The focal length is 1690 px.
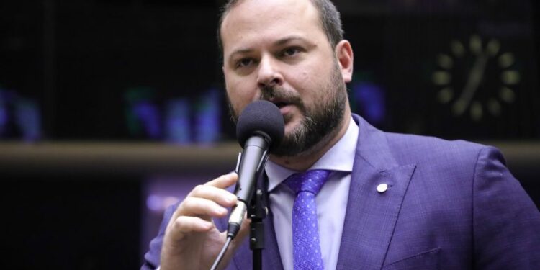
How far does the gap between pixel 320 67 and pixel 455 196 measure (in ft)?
1.80

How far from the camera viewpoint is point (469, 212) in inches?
168

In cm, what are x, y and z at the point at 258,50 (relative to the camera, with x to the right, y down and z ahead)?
(-3, -23, 453)

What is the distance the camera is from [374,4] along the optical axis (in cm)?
1279

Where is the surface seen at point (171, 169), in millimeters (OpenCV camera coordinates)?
(-783, 273, 13375)

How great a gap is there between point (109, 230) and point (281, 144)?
34.3ft

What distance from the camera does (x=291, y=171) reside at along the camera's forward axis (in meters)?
4.73

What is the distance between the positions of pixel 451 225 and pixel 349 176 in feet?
1.63

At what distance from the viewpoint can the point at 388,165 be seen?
4625 mm

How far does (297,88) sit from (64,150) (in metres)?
9.01

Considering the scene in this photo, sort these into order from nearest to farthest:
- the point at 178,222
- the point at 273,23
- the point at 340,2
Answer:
the point at 178,222 < the point at 273,23 < the point at 340,2

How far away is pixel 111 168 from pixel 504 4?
342 cm

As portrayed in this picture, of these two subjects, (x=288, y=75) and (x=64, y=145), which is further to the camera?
(x=64, y=145)

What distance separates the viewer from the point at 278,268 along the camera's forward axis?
443 cm

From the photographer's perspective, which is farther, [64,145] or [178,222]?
[64,145]

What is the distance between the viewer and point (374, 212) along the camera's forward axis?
4402 mm

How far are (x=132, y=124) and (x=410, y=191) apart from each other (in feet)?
29.0

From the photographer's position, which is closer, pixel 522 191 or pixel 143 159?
pixel 522 191

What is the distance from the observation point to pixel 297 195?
4.60 meters

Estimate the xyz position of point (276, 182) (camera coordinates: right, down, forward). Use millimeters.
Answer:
(17, 133, 4742)

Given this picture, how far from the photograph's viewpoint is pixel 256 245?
362 centimetres

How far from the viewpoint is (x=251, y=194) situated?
3.52 m

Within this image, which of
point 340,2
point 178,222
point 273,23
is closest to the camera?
point 178,222
